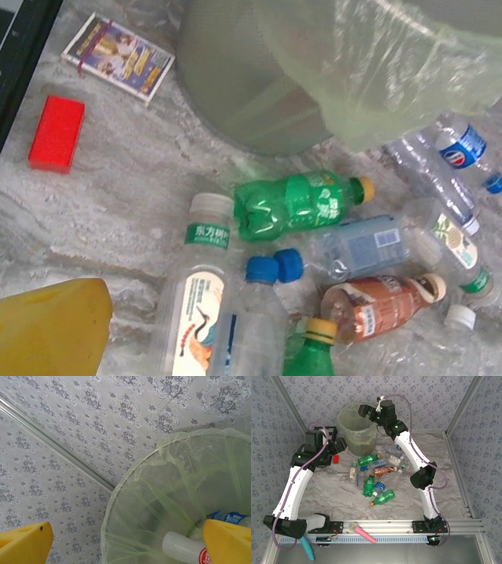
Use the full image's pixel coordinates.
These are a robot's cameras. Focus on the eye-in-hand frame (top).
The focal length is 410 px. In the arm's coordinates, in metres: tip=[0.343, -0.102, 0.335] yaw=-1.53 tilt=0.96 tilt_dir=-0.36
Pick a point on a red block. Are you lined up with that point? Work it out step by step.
Red block: pixel (57, 132)
Spot straight below the gripper: (135, 315)
Offset right in the image ≈ -0.089 m
Offset up in the image ≈ 0.143 m
Image right, in the arm's axes = (cos(yaw), sin(yaw)) = (cos(-1.53), sin(-1.53)) = (0.041, -0.999)
Image up, in the arm's axes = (-sin(yaw), cos(yaw)) = (0.999, 0.041)
Move = offset right * image right + offset up * image up = -0.089 * (0.041, -0.999) + 0.143 * (0.999, 0.041) = (0.139, 0.095) m
New position = tip + move = (0.343, -0.102) + (0.139, 0.095) = (0.482, -0.007) m
Distance to move = sqrt(0.139^2 + 0.095^2) = 0.168 m
Lined up (within 0.02 m)? 0.168 >= 0.02, so no
